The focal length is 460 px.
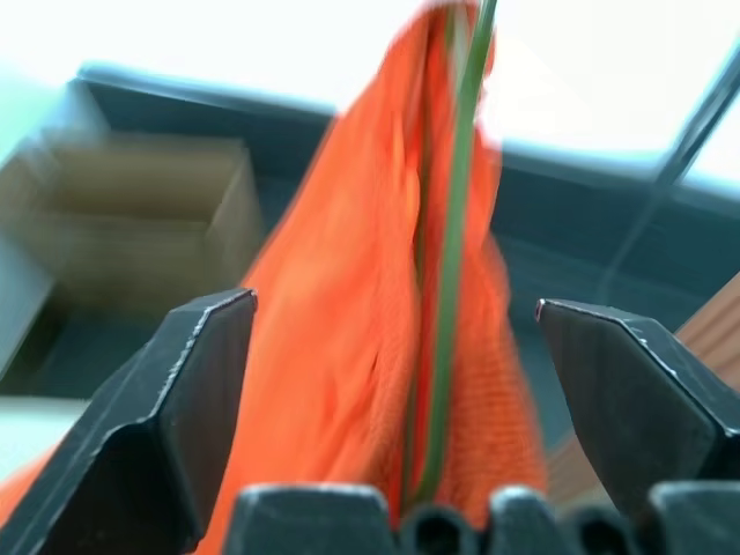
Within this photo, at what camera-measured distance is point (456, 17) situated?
12.6 centimetres

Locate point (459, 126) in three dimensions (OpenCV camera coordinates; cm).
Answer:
(2.4, -3.8, 11.4)

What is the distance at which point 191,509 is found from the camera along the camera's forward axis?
6.6 centimetres

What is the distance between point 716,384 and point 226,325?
0.255ft

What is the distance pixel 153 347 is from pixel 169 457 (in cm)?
1.7

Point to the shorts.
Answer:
(370, 348)

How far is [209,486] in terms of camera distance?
0.237 ft

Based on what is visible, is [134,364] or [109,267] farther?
[109,267]

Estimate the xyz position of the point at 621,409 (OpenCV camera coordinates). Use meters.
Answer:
(0.044, 0.023, 0.076)

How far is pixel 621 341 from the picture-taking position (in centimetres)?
7.5

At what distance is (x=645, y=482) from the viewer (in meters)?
0.071

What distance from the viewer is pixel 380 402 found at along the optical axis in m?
0.096

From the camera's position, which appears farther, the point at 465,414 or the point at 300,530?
the point at 465,414

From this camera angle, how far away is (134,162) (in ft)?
3.004

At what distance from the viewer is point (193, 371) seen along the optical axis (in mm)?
67

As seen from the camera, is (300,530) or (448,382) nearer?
(300,530)

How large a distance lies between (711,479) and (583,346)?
3.1cm

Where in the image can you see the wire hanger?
[461,197]
